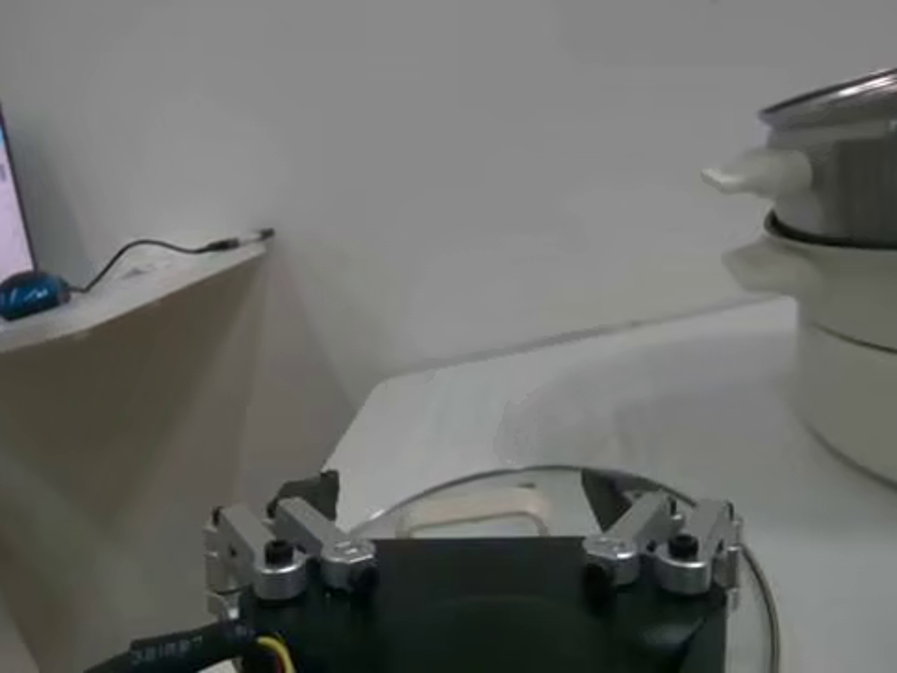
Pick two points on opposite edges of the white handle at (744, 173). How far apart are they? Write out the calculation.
Physical size ≈ 6.1 cm
Endpoints: (701, 173), (810, 173)
Size in pixels = 810 - 701 = 109 px
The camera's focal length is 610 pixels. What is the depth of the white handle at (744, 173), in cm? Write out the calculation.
Distance = focal length × physical size / size in pixels = 610 × 6.1 / 109 = 34.1 cm
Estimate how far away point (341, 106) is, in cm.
70.0
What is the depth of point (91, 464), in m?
0.896
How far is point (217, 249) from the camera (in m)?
0.671
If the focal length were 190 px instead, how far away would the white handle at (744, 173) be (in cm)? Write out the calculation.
Distance = focal length × physical size / size in pixels = 190 × 6.1 / 109 = 10.6 cm
